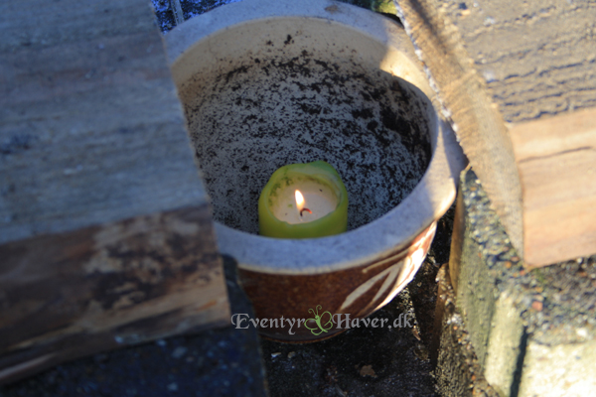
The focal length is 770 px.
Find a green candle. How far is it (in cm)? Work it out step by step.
Location: (303, 202)
Opposite edges: (258, 213), (347, 192)
Apparent size = √((347 − 258)² + (213 − 192)²) = 91 px
Actual size ≈ 6.8 cm
Distance = focal length × actual size / apparent size = 770 × 6.8 / 91 = 57.5 cm
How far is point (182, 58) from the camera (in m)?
0.505
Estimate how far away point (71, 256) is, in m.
0.362
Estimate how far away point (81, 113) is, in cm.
39.4
